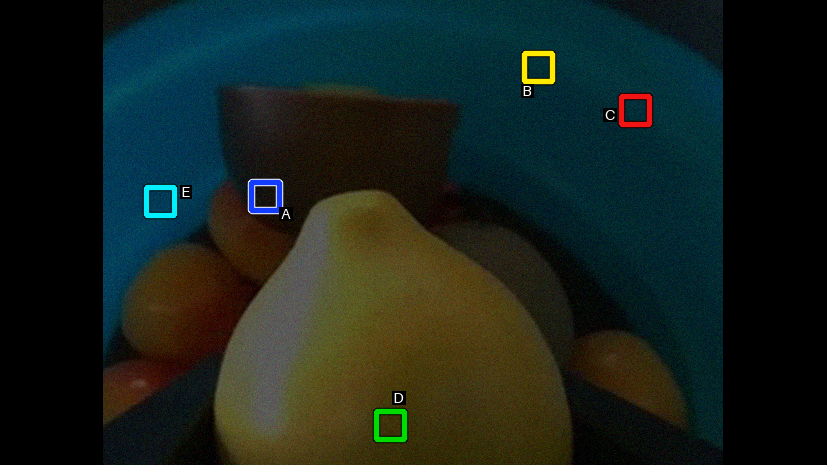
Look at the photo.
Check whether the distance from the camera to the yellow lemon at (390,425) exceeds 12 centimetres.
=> no
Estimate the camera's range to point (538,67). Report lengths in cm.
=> Maybe 16.6 centimetres.
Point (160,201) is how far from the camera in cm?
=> Around 16.3 centimetres.
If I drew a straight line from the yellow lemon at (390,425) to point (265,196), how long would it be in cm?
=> Just about 8.4 centimetres.
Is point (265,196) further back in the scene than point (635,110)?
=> no
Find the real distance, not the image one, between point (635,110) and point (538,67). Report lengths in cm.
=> Around 2.3 centimetres.
